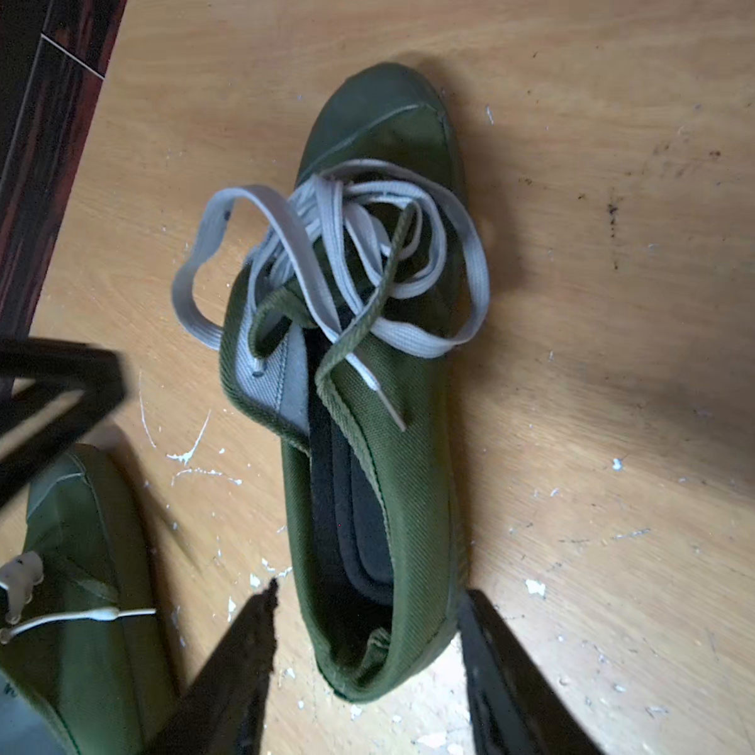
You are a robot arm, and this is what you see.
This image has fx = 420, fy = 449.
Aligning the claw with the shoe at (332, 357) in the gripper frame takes 0.6 cm to the left and 3.6 cm up.
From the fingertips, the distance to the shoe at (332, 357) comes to 6.3 cm.
